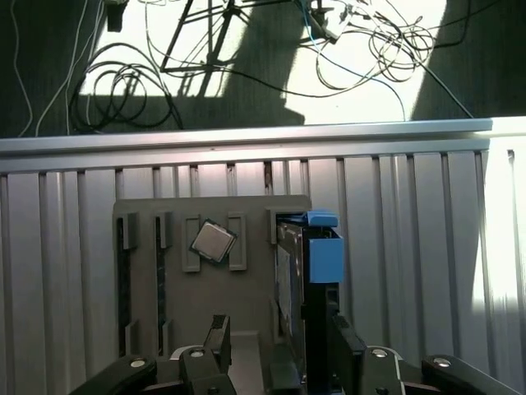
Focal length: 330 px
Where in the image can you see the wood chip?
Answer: The camera can't see the wood chip from here.
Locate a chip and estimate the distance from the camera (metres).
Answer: (213,242), 0.328 metres
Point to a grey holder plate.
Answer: (214,292)
